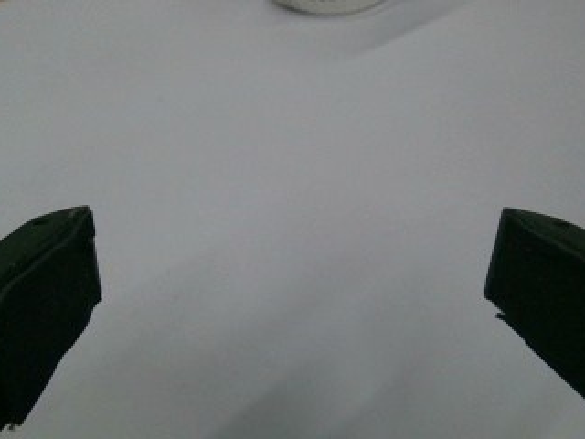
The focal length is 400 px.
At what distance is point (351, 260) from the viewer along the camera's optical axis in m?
0.17

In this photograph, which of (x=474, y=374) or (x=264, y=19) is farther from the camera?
(x=264, y=19)

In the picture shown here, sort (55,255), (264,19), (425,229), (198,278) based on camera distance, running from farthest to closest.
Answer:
1. (264,19)
2. (425,229)
3. (198,278)
4. (55,255)

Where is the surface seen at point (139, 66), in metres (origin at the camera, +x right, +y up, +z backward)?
(-0.105, 0.105, -0.265)

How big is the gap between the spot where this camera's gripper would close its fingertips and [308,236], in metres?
0.06

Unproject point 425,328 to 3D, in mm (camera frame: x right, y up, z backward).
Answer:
(49, -40, -149)

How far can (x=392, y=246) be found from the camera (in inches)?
6.83

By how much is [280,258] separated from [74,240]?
0.323ft

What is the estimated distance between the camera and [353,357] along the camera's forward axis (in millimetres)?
141

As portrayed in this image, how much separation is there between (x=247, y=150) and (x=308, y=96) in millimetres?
63

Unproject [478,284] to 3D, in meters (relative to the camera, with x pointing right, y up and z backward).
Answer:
(0.074, -0.026, -0.163)

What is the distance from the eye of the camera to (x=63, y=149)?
0.678 ft

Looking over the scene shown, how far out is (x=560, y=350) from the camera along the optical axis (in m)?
0.08

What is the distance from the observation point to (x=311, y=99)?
0.24 m

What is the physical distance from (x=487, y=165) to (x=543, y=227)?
0.14 m

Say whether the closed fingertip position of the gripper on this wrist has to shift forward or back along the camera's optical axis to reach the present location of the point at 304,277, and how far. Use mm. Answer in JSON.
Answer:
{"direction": "forward", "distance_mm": 48}

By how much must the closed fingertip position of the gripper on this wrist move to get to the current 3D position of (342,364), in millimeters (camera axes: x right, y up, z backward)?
(15, -44, -26)

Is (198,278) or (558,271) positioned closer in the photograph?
(558,271)

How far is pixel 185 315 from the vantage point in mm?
147

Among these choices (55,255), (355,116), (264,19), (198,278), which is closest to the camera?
(55,255)

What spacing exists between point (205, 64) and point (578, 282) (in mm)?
253

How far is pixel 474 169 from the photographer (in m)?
0.21

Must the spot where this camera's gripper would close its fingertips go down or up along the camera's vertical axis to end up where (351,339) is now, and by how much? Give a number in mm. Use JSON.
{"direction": "down", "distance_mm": 37}

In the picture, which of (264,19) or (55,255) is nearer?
(55,255)

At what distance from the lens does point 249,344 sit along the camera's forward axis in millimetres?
141

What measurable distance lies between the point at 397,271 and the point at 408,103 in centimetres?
12.4
